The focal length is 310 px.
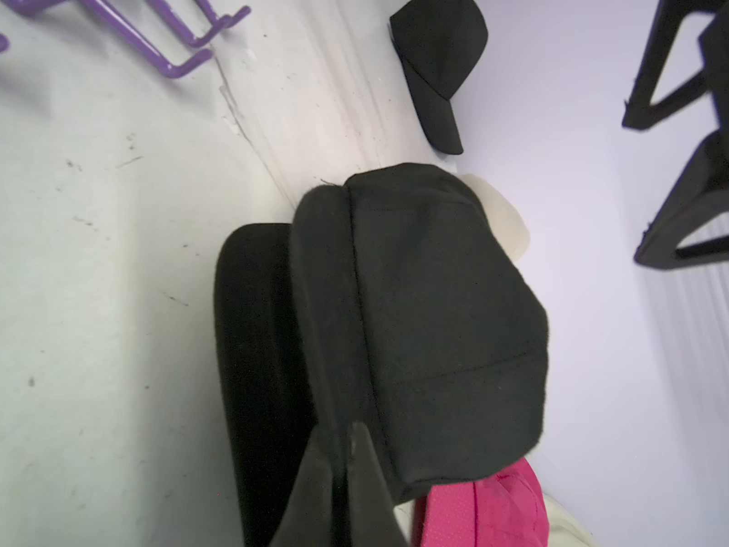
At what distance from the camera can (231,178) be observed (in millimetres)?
157

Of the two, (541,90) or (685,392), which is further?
(541,90)

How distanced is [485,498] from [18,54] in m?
0.39

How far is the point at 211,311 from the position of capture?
13.7 cm

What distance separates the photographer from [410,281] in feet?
0.52

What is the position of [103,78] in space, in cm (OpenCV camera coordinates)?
(-10.6, -7.4, 11.3)

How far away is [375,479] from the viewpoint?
72 millimetres

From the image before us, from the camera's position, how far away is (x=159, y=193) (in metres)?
0.12

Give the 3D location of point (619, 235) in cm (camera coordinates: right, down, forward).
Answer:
(34.5, -4.9, 45.3)

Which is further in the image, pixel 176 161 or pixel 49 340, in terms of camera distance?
pixel 176 161

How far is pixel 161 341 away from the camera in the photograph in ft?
0.39

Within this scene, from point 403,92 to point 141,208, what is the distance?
1.177ft

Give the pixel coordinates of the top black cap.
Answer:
[438, 322]

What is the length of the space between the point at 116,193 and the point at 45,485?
0.09 meters

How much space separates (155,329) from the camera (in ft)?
0.38

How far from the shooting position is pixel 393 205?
0.564 ft

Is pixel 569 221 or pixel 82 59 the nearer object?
pixel 82 59

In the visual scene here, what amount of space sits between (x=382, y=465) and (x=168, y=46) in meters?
0.20
